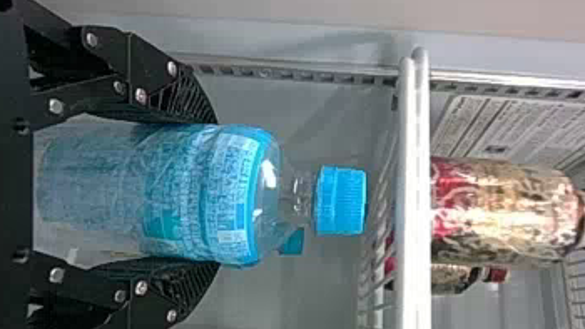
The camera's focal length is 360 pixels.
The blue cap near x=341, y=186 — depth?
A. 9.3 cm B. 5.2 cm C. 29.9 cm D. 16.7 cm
D. 16.7 cm

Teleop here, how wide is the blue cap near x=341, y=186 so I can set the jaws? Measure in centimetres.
2.2 cm.

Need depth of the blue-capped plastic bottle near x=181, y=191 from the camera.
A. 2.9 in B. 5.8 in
B. 5.8 in

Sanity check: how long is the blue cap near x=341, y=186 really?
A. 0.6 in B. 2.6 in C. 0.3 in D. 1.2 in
D. 1.2 in

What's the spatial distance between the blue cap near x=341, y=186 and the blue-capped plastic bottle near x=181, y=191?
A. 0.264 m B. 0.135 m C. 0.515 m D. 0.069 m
D. 0.069 m

